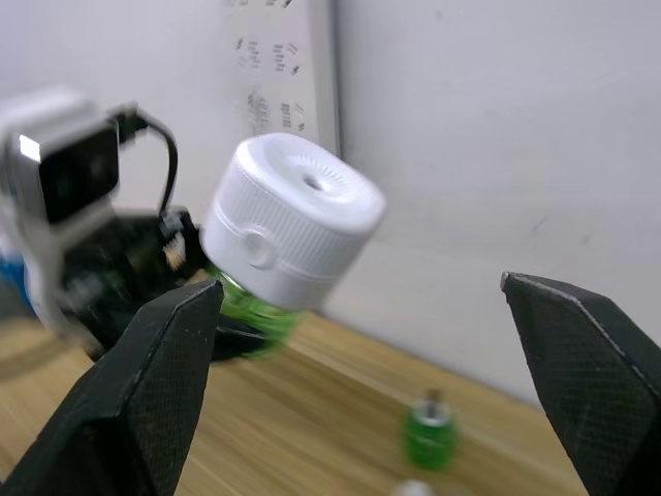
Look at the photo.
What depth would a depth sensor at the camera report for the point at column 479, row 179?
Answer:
27.7 cm
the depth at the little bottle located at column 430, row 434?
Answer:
30.5 cm
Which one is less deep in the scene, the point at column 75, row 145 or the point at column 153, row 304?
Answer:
the point at column 153, row 304
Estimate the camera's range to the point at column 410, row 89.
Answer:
27.2 cm
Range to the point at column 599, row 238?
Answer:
25.2 cm
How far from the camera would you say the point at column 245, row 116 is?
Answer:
33.0 cm
